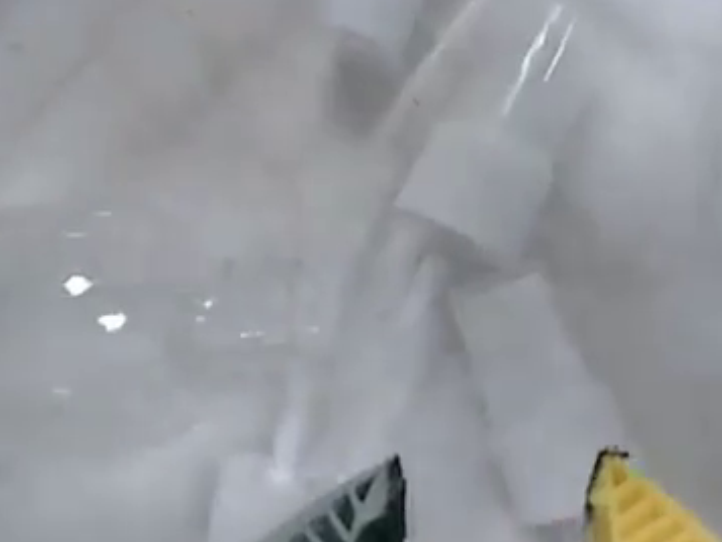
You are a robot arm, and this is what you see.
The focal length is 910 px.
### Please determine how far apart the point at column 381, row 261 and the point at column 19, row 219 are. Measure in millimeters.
70

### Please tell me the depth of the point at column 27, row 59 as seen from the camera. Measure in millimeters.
185

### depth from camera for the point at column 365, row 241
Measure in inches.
6.7

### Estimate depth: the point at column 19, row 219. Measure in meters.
0.184

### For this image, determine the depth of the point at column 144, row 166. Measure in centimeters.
18.0

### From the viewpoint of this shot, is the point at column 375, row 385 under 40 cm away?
Yep

